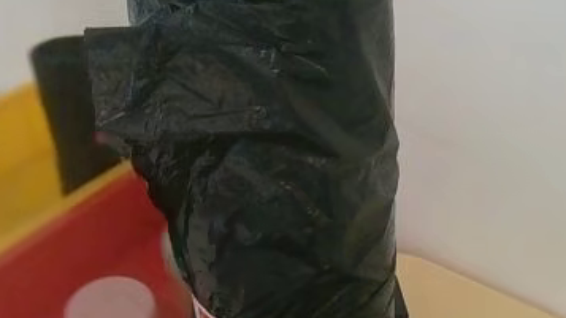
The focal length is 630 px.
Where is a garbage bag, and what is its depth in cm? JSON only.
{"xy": [243, 90], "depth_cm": 9.6}
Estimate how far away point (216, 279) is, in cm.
11.3
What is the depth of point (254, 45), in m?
0.094
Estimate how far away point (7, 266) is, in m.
0.399
